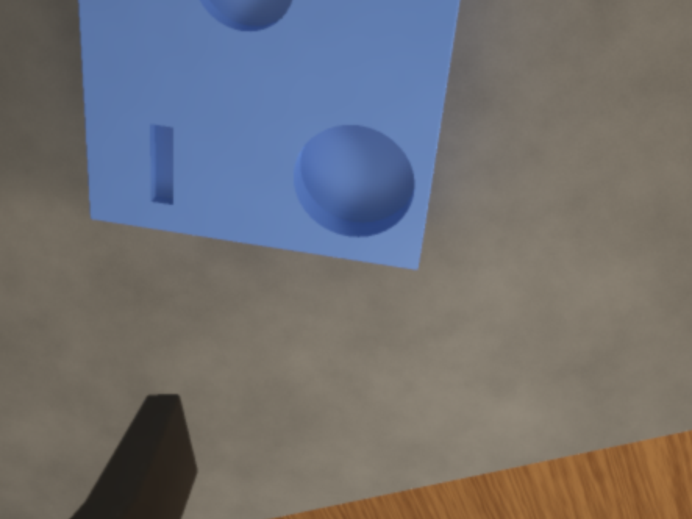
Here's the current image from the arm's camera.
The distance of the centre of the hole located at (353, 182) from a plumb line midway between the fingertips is 5.6 centimeters.
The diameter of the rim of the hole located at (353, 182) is 4.9 centimeters.
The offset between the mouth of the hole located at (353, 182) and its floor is 1.4 centimeters.
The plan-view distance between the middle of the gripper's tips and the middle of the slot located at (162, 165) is 12.7 centimeters.
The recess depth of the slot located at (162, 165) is 0.5 centimeters.
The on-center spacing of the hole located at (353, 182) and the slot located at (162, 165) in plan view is 7.8 centimeters.
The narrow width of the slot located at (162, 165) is 0.9 centimeters.
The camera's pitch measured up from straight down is 30 degrees.
